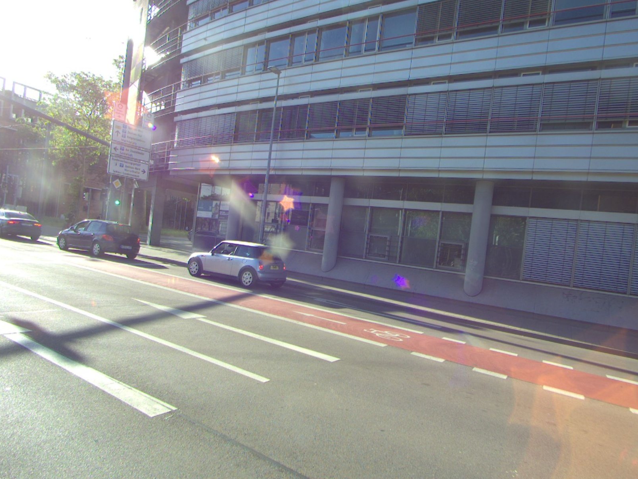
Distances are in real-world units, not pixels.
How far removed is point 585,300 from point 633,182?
3.65 metres

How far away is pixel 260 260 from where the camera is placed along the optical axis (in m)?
12.5

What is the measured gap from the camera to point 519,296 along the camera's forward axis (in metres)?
13.1

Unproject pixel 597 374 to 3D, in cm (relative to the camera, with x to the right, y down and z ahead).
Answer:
(505, 235, 699)

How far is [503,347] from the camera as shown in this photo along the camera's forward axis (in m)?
8.35

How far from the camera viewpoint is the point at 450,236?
49.8 feet

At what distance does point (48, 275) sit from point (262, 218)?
1099cm

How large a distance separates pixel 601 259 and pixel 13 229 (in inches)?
1016

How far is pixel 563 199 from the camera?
1321cm

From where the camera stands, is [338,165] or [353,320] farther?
[338,165]

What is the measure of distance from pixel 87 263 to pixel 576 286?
16548 mm

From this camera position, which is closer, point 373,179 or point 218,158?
point 373,179

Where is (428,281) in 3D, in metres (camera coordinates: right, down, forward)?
(4.13, 1.53, 14.71)

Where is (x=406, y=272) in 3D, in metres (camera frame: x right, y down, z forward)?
(3.45, 1.24, 15.38)

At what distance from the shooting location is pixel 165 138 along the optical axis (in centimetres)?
2712

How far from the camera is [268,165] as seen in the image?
17.7m

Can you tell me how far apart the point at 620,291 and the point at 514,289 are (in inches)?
119

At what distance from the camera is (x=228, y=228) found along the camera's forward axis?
20141mm

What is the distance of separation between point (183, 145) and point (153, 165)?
12.8 ft

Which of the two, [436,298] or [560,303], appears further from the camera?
[436,298]

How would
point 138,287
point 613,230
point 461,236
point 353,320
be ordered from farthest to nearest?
point 461,236 → point 613,230 → point 138,287 → point 353,320

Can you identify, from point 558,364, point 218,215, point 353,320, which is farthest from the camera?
point 218,215

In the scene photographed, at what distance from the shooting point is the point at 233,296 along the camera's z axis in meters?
10.5
